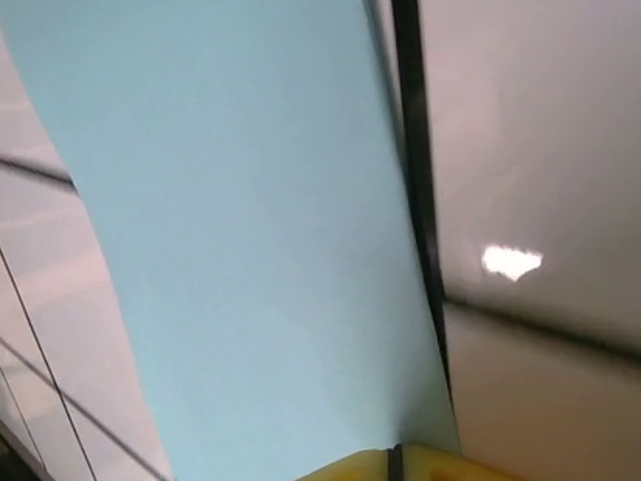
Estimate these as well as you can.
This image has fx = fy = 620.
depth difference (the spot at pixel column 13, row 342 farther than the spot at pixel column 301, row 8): 8.4 inches
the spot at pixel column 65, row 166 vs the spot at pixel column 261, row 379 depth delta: 1.2 inches
